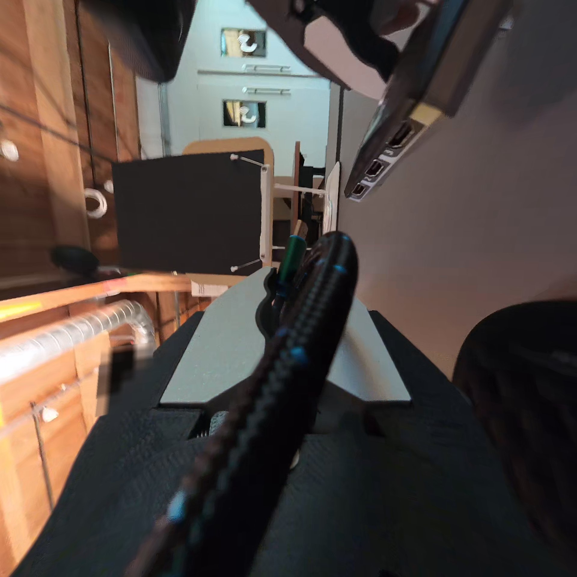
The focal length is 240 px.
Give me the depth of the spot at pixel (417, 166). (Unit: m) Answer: 0.21 m
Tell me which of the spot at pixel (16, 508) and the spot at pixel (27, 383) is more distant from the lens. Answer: The spot at pixel (27, 383)
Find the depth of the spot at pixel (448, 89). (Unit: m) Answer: 0.07 m
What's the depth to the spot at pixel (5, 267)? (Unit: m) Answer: 2.31 m
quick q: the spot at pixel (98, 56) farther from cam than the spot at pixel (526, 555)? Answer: Yes
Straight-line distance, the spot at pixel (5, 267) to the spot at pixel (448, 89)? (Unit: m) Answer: 3.55 m
